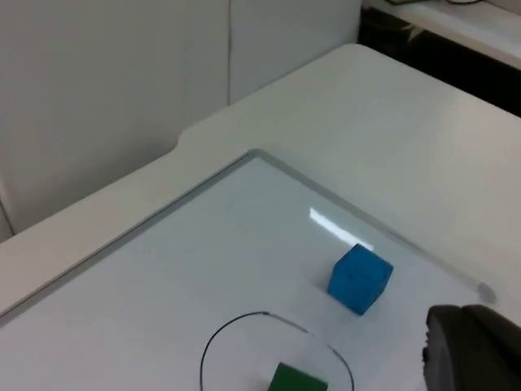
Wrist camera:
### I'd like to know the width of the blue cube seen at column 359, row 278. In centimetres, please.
6.0 centimetres

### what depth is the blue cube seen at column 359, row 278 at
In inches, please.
21.5 inches

